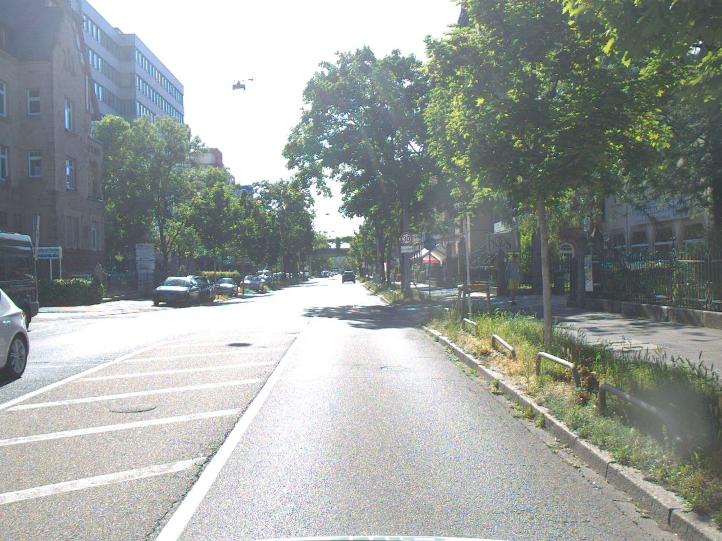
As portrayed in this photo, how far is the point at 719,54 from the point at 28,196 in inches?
1719

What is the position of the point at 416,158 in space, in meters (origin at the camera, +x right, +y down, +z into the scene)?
(3.06, -5.96, 40.57)

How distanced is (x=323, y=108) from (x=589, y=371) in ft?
95.4

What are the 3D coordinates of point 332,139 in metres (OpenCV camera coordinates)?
(-1.37, -6.08, 35.29)

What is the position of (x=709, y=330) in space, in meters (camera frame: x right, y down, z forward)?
(6.35, 1.04, 13.39)

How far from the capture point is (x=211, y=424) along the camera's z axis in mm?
7012

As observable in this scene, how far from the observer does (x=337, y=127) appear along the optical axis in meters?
38.0

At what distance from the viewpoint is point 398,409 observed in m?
7.81

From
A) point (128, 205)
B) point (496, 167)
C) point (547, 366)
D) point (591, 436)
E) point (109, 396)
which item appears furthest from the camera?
point (128, 205)

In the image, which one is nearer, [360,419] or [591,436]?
[591,436]

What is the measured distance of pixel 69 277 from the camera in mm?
44086

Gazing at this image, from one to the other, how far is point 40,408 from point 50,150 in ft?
127

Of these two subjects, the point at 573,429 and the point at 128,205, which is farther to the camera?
the point at 128,205

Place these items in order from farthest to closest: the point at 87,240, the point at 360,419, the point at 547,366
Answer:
the point at 87,240, the point at 547,366, the point at 360,419

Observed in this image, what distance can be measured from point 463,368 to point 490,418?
149 inches

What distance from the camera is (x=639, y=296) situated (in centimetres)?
1938

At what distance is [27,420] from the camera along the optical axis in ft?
23.4

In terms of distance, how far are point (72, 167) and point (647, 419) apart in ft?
150

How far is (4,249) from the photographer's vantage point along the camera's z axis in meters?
19.4

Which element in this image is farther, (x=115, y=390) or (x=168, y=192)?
(x=168, y=192)

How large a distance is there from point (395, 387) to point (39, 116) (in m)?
39.9

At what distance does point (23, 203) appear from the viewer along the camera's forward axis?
42.2 metres

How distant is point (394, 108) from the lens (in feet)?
112
